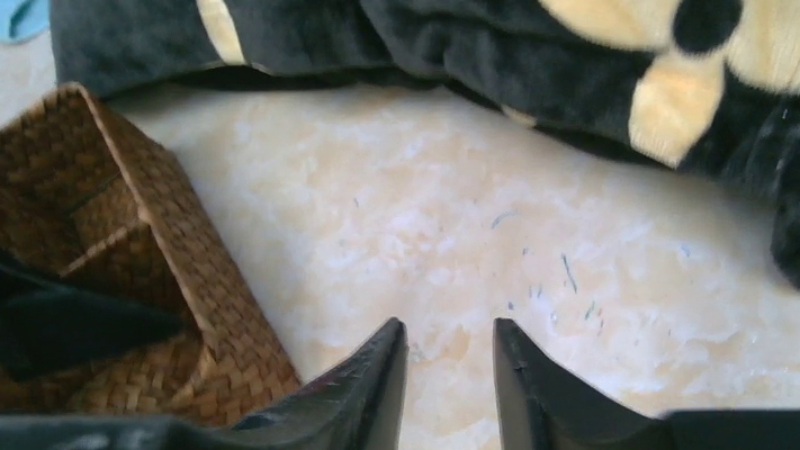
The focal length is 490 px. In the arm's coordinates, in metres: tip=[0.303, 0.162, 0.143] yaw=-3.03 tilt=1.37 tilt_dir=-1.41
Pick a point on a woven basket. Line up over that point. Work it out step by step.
Woven basket: pixel (95, 210)
Where the gripper would land: (507, 409)
Error right in the picture ≈ -0.318 m
Error up in the picture ≈ 0.160 m
Picture right, in the arm's axes = (cos(yaw), sin(yaw)) = (cos(-3.03), sin(-3.03)) = (-0.994, -0.111)
Picture up, in the arm's axes = (-sin(yaw), cos(yaw)) = (0.111, -0.994)
Move = error right × picture right + error up × picture up = -0.318 × (-0.994, -0.111) + 0.160 × (0.111, -0.994) = (0.334, -0.124) m
New position = tip + move = (0.303, 0.162) + (0.334, -0.124) = (0.637, 0.038) m
Distance to move = √(0.334² + (-0.124)²) = 0.356 m
Lined up before moving (within 0.02 m)? 0.356 ≥ 0.02, so no
